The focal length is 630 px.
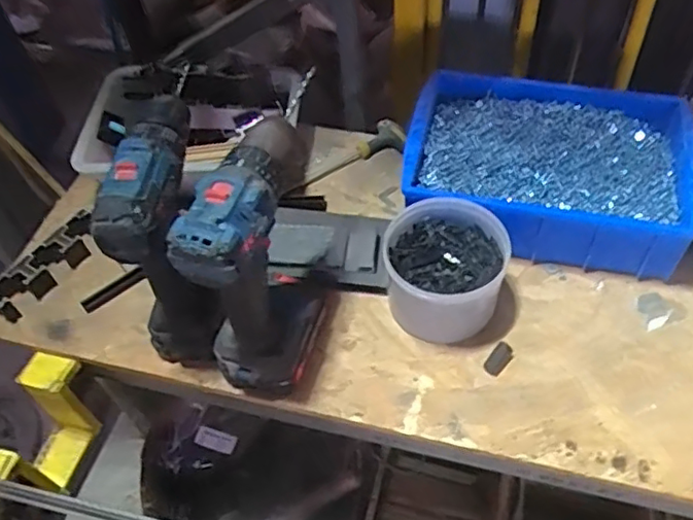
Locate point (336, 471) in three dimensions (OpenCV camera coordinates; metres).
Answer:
(-0.017, 0.368, 1.102)

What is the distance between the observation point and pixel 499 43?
0.905 metres

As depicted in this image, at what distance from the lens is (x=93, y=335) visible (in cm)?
66.9

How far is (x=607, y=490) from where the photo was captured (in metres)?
0.539

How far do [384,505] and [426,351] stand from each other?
571mm

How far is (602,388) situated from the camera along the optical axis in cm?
57.5

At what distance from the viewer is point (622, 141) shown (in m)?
0.684

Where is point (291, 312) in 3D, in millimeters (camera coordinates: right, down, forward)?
(-48, 47, 571)

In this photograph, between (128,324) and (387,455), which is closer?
(128,324)

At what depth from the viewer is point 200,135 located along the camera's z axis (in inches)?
29.19

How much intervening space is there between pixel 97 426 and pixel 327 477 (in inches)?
19.75

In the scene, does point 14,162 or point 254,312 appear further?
point 14,162

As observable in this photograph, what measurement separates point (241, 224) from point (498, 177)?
1.039 feet

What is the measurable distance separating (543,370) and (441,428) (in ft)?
0.383

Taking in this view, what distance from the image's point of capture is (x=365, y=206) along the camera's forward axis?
0.729m

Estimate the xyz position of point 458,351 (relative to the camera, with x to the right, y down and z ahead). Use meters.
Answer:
(0.109, 0.089, 0.608)

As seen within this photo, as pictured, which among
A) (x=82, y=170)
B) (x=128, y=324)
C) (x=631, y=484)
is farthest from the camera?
(x=82, y=170)

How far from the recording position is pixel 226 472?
110.1cm

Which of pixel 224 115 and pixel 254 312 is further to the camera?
pixel 224 115

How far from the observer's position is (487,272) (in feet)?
1.865

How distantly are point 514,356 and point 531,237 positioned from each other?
0.123m

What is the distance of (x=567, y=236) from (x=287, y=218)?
0.982 feet

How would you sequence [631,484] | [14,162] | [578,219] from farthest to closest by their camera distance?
[14,162], [578,219], [631,484]
